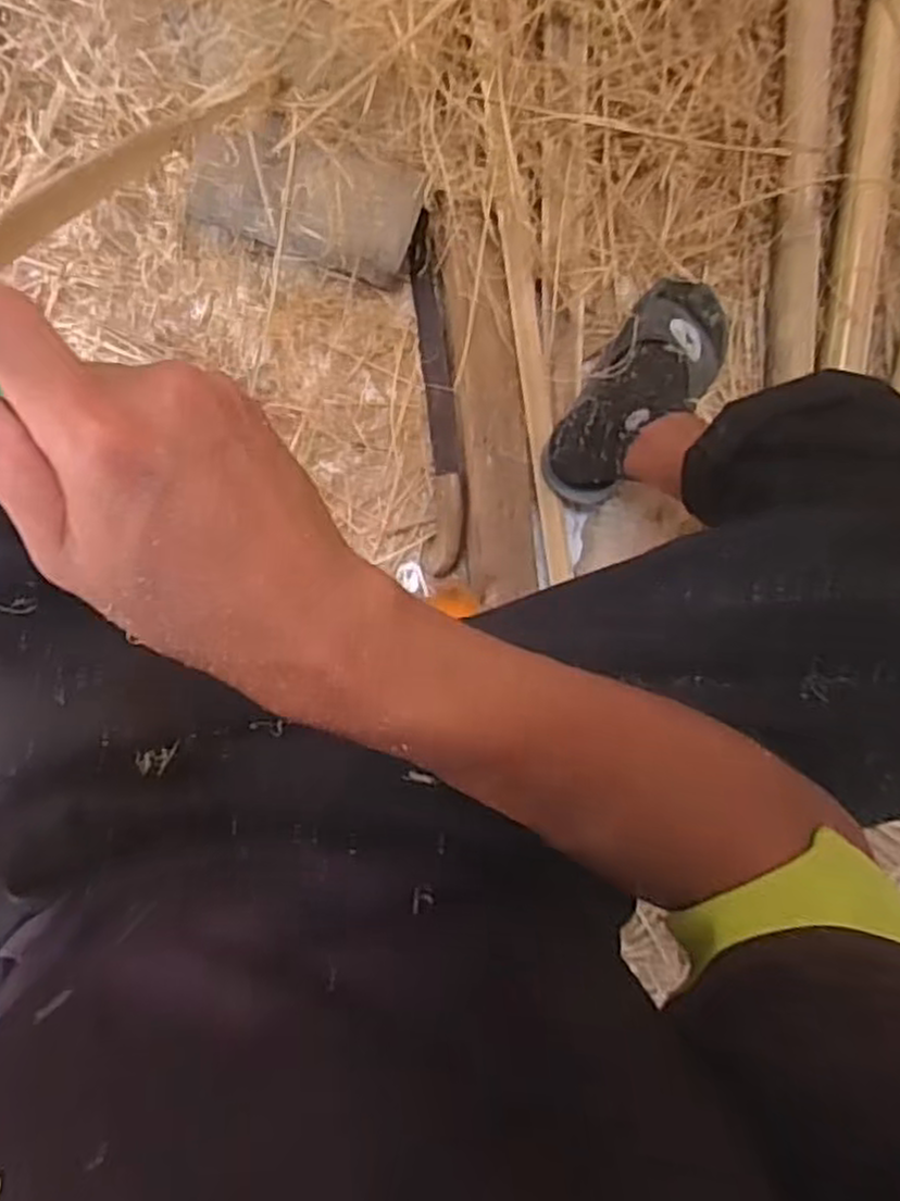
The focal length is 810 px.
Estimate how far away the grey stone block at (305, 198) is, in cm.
74.2
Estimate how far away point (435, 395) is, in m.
0.750
